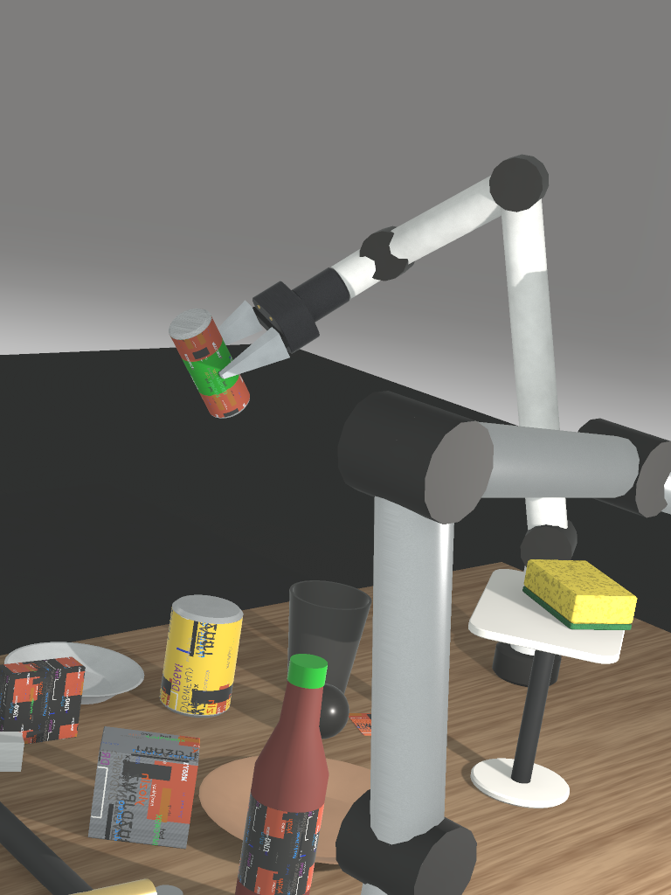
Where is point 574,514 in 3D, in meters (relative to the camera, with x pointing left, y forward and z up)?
(-0.794, 6.033, -0.222)

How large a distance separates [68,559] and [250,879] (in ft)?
11.22

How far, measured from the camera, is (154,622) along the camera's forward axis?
4453mm

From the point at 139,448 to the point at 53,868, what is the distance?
455.6 centimetres

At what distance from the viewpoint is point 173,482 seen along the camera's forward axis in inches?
223.49

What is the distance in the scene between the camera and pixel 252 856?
4.750 ft

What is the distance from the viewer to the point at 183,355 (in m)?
2.10

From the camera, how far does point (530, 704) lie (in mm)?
1795

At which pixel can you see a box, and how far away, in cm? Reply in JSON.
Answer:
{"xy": [144, 787], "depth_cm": 157.2}

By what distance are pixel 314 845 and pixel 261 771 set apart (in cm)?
7.7

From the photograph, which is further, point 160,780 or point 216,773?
point 216,773

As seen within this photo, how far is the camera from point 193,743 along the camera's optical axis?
1.61 meters

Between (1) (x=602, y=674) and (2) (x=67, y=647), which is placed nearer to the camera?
(2) (x=67, y=647)

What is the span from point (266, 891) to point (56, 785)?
30.4 cm

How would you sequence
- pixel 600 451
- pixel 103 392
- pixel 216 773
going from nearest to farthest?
1. pixel 600 451
2. pixel 216 773
3. pixel 103 392

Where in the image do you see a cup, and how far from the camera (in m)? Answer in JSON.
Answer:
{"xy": [328, 625], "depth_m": 1.923}

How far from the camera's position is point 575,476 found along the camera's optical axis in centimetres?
135.2

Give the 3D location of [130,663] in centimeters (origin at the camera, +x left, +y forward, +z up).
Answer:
(21.8, 193.0, -23.0)

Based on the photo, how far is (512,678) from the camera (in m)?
2.10
